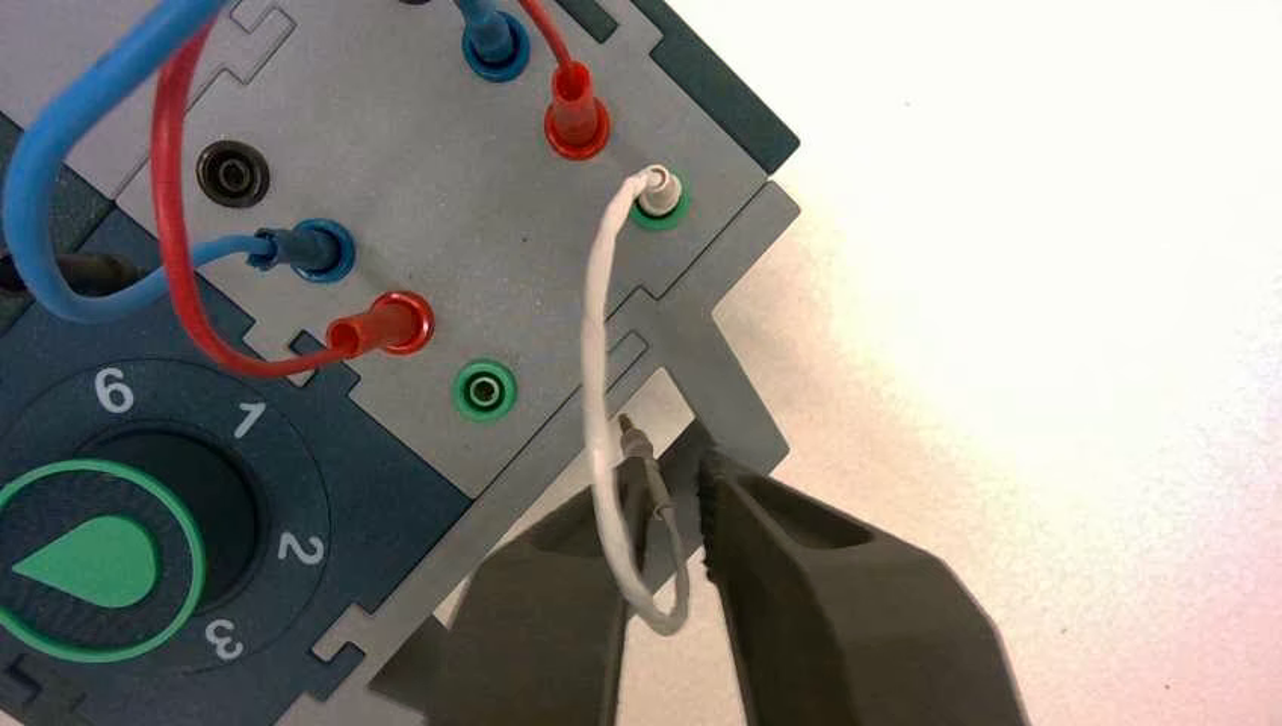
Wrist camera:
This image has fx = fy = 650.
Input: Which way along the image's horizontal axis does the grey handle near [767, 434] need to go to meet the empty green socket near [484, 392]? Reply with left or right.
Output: left
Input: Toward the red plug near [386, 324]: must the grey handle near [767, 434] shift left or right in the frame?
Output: left
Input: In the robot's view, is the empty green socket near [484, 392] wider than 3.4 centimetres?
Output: No.
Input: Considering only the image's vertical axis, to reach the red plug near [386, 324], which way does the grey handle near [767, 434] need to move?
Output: up
